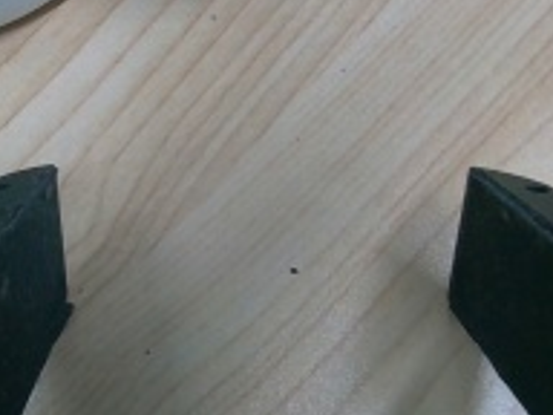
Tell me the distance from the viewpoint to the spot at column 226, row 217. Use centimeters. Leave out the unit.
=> 11.2
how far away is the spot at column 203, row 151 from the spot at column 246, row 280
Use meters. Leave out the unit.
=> 0.027
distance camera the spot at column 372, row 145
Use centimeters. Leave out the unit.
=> 12.2
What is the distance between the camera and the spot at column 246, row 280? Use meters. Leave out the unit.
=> 0.107
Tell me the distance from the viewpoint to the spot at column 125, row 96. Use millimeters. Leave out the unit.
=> 122
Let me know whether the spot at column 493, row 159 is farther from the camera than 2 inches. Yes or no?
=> yes
